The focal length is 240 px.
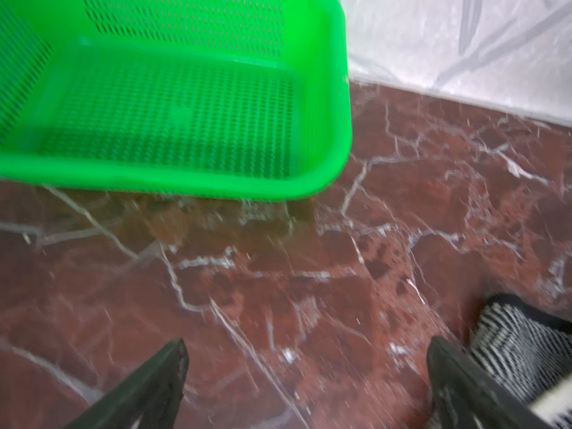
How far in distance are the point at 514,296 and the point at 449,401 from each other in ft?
0.846

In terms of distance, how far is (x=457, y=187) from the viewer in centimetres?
30.9

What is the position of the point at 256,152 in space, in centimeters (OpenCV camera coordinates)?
(-3.4, -7.2, 29.9)

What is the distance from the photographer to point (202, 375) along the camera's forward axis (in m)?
0.226

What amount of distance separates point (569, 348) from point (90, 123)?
596 millimetres

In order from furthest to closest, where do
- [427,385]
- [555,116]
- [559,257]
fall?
[555,116] → [559,257] → [427,385]

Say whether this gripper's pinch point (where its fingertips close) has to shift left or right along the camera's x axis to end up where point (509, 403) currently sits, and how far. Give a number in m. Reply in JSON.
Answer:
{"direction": "right", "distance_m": 0.049}

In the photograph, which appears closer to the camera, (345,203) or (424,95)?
(345,203)

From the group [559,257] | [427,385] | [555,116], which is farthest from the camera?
[555,116]

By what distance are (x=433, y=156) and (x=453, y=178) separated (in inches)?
1.52

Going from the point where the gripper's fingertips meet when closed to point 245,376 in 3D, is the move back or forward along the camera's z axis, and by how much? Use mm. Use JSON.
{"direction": "forward", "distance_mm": 132}

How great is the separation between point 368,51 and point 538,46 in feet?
0.775

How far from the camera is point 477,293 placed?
26.5 centimetres

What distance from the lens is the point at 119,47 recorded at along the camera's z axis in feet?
1.092

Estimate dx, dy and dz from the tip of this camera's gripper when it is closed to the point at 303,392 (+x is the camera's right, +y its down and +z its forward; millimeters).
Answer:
(9, 106, 130)

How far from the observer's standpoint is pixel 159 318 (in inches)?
9.46

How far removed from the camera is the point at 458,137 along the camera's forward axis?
1.105ft

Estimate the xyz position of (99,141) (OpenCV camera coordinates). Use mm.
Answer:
(-209, -78, 292)

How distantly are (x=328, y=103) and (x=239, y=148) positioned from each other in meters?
0.121

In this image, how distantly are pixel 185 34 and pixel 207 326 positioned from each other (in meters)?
0.336

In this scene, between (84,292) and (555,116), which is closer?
(84,292)

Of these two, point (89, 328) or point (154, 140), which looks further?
point (154, 140)

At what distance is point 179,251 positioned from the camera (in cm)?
26.2

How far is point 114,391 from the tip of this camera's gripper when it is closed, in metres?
0.061

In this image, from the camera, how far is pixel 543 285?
272 millimetres

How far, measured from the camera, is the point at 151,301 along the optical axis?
24.5cm

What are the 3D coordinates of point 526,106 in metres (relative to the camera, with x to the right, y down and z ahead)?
(0.403, -0.170, 0.368)
